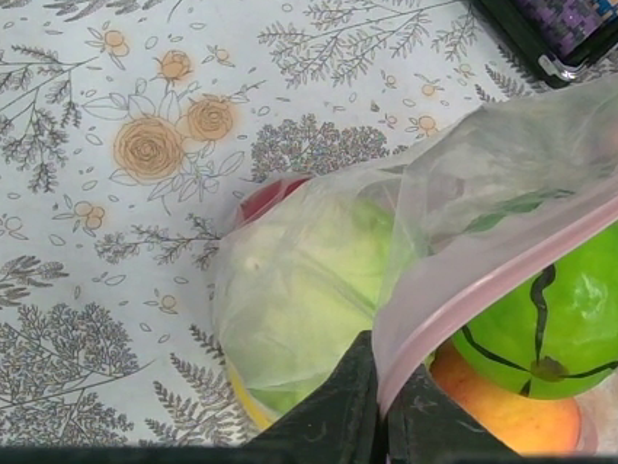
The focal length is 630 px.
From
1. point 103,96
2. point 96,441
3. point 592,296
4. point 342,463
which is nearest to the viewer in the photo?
point 342,463

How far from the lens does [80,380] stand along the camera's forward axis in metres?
0.361

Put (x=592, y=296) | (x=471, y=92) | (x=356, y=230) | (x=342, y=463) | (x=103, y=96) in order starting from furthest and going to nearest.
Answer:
1. (x=471, y=92)
2. (x=103, y=96)
3. (x=356, y=230)
4. (x=592, y=296)
5. (x=342, y=463)

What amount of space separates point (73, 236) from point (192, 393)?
112 millimetres

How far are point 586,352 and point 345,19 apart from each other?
299 mm

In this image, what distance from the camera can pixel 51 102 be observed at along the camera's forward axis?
1.283 ft

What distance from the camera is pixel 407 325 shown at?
11.4cm

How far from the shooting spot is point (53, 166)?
0.383m

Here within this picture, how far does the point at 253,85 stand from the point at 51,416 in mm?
227

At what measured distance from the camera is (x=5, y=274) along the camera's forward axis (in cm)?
36.7

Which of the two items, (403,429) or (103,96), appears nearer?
(403,429)

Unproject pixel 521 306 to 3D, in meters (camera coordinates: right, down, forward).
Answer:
(0.072, 0.025, 0.204)

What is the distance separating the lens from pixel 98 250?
0.377m

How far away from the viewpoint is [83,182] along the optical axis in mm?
384

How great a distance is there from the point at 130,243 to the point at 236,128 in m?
0.095

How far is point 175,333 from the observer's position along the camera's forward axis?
1.223 ft

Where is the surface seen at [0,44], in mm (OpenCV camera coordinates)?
(-176, -108, 394)

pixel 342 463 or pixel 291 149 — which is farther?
pixel 291 149

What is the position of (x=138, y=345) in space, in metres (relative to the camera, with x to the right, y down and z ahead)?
(-0.095, 0.065, 0.368)

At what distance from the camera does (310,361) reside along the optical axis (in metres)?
0.225

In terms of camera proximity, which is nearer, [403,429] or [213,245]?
[403,429]

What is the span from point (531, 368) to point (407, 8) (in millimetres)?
305

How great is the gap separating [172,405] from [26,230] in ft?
0.418
